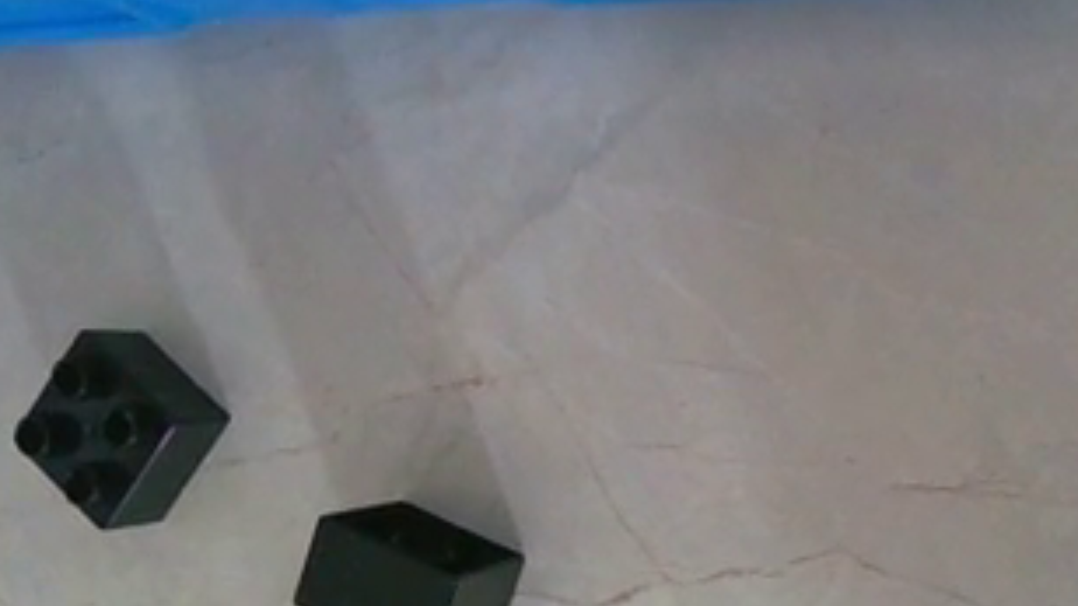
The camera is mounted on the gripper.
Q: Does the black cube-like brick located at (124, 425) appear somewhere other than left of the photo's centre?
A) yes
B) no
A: B
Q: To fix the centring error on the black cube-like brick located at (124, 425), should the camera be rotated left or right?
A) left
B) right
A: A
